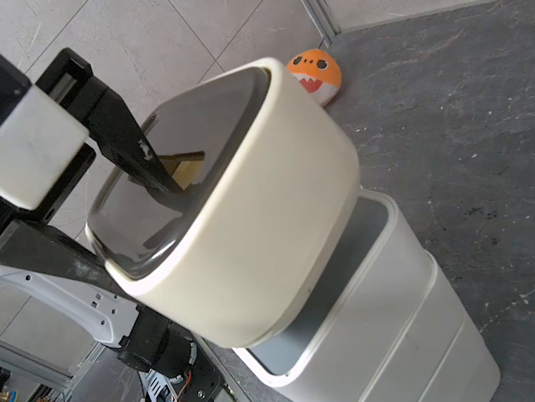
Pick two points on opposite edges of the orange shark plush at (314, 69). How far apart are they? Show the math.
True size ~ 10.0 cm
Edges: (301, 53), (335, 93)
Size in pixels = sqrt((335 - 301)**2 + (93 - 53)**2) = 52 px
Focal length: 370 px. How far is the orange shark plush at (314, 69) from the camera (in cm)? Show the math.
Distance = focal length * true size / size in pixels = 370 * 10.0 / 52 = 71.2 cm
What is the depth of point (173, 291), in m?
0.145
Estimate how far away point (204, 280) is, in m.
0.145
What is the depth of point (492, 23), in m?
0.588
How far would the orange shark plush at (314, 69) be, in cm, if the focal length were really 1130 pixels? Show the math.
Distance = focal length * true size / size in pixels = 1130 * 10.0 / 52 = 217.3 cm
